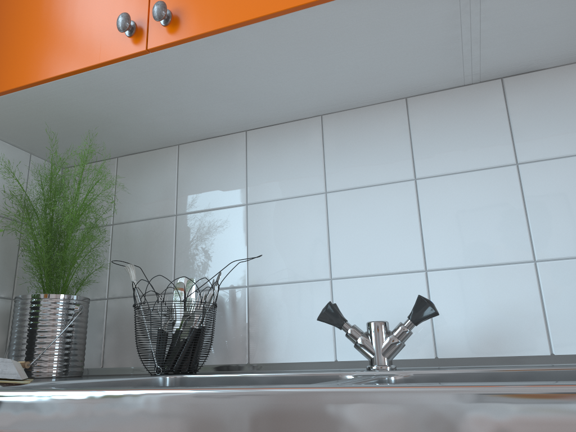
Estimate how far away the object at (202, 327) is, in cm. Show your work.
Opposite edges: (206, 287), (197, 371)
Actual span ≈ 16.7 cm
Span in pixels = √((206 - 197)² + (371 - 287)²) = 84 px
Focal length ≈ 500 px
Distance from the camera = focal length · actual span / span in pixels = 500 · 16.7 / 84 = 99.4 cm
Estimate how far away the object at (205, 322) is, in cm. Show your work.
Opposite edges: (204, 277), (192, 373)
Actual span ≈ 19.4 cm
Span in pixels = √((204 - 192)² + (373 - 277)²) = 97 px
Distance from the camera = focal length · actual span / span in pixels = 500 · 19.4 / 97 = 100.0 cm
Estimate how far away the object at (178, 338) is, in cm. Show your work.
Opposite edges: (194, 311), (165, 373)
Actual span ≈ 13.7 cm
Span in pixels = √((194 - 165)² + (373 - 311)²) = 68 px
Distance from the camera = focal length · actual span / span in pixels = 500 · 13.7 / 68 = 100.7 cm
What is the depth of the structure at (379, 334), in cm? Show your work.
Opposite edges: (319, 314), (439, 314)
Actual span ≈ 20.1 cm
Span in pixels = 439 - 319 = 120 px
Distance from the camera = focal length · actual span / span in pixels = 500 · 20.1 / 120 = 83.8 cm
